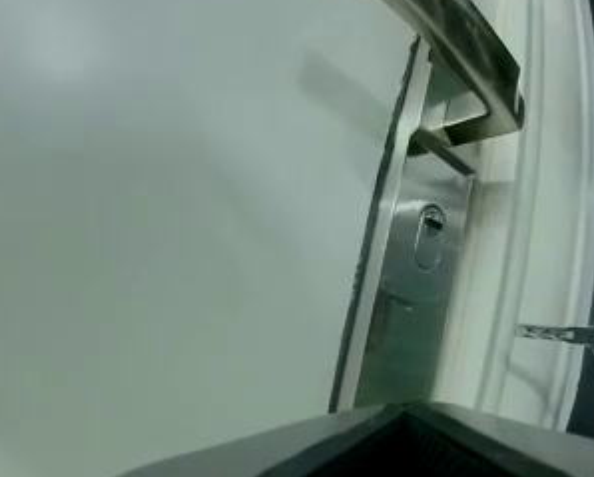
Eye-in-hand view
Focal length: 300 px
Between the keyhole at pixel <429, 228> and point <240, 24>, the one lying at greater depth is the keyhole at pixel <429, 228>.
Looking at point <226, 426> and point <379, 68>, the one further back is point <379, 68>.
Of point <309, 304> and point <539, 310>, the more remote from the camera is point <539, 310>.
